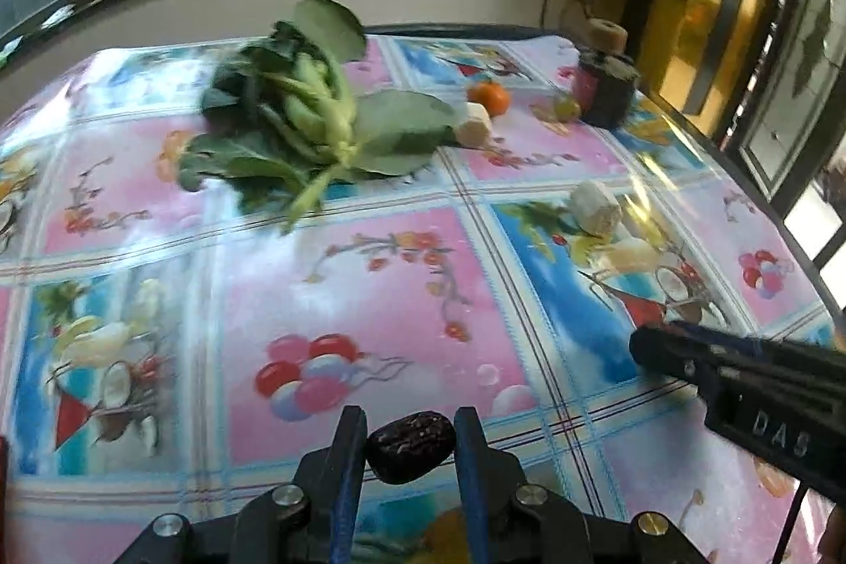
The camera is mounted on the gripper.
How long is the dark wrinkled date located at (411, 446) in reality?
=> My estimate is 26mm.
